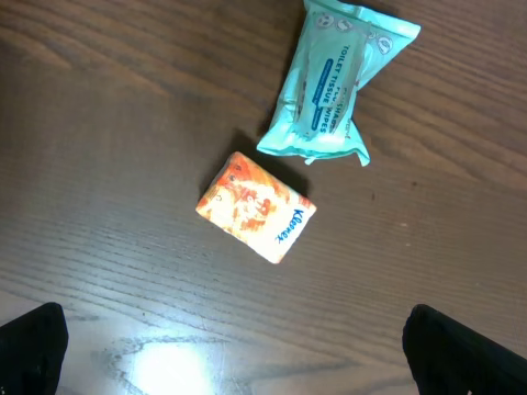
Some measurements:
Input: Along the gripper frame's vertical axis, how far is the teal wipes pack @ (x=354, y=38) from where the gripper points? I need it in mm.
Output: up by 64 millimetres
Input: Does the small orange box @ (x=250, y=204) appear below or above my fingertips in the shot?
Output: above
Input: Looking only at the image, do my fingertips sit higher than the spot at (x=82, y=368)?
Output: yes
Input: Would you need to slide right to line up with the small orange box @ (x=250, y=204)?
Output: yes
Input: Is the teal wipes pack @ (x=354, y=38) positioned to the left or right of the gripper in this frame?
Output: right
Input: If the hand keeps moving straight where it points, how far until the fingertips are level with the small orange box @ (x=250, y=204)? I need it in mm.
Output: roughly 157 millimetres
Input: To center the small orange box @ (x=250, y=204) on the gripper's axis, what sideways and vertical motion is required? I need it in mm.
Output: right by 13 millimetres, then down by 44 millimetres
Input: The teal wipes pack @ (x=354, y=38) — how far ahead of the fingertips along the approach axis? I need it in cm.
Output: roughly 19.5 centimetres
